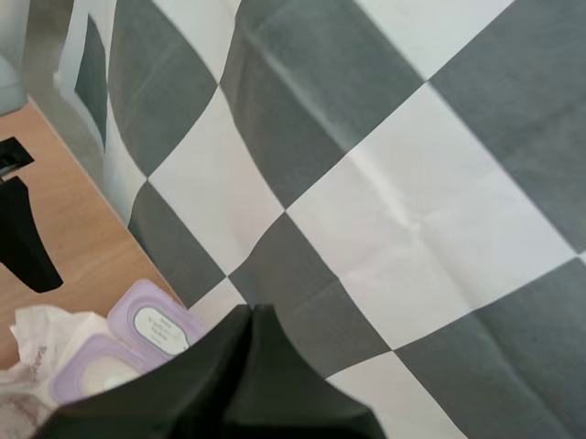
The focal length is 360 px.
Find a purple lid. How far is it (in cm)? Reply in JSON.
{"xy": [147, 319], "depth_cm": 35.2}
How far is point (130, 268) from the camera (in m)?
0.453
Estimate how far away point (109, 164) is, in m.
0.494
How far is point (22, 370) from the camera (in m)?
0.296
